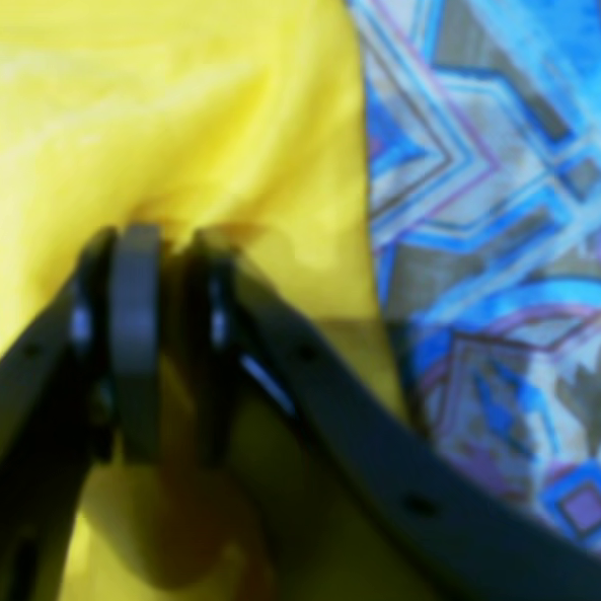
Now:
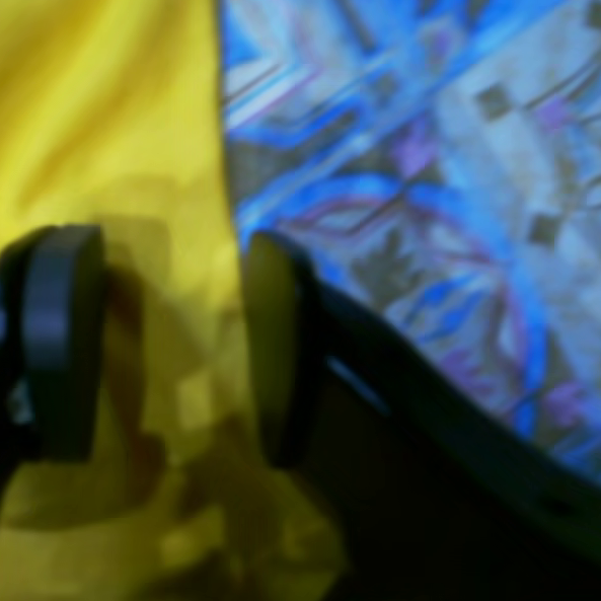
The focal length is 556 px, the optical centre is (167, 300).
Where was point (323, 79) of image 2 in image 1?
[505, 173]
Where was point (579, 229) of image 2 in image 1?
out of view
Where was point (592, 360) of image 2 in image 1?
out of view
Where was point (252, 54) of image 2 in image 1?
[415, 151]
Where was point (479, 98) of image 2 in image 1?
out of view
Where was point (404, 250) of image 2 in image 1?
out of view
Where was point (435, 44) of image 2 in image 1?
out of view
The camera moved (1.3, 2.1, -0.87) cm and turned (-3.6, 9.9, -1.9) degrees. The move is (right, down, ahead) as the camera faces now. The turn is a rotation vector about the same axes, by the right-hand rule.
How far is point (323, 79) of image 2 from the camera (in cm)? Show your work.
Same point in image 1: (505, 173)
Lens distortion: small
Without the rotation = (505, 173) rotated by (3.6, -9.9, 1.9) degrees = (393, 157)
Shift in y = 157 - 79 = 78 px
Pixels from centre = 157 - 300 = -143 px
Depth = (focal length * move down - pixels from centre * move ahead) / shift = (556 * 2.1 - (-143) * (-0.87)) / 78 = (1167.6 - 124.41) / 78 = 1043.19 / 78 = 13.4 cm
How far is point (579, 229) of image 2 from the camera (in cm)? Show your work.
Same point in image 1: out of view, so can't triangulate
Estimated depth: about 13.6 cm
